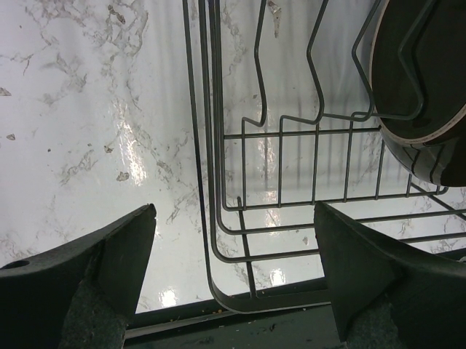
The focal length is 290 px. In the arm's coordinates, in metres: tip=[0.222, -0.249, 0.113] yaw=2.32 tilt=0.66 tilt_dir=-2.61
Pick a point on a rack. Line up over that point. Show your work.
Rack: at (217, 154)
Going straight down, the gripper lands at: (216, 170)
Gap right in the image: about 0.001 m
Gap up in the image: about 0.014 m
Image right, in the arm's axes = (cos(yaw), sin(yaw)) = (cos(2.32), sin(2.32)) = (-0.681, 0.732)
Image up, in the arm's axes = (-sin(yaw), cos(yaw)) = (-0.732, -0.681)
Move = gap right * image right + gap up * image up = 0.001 * (-0.681, 0.732) + 0.014 * (-0.732, -0.681) = (-0.011, -0.009) m
Goal = tip + move = (0.222, -0.249) + (-0.011, -0.009) = (0.211, -0.258) m
Distance to move = sqrt((-0.011)^2 + (-0.009)^2) = 0.014 m
Lined up already (within 0.02 m)? 0.014 < 0.02, so yes
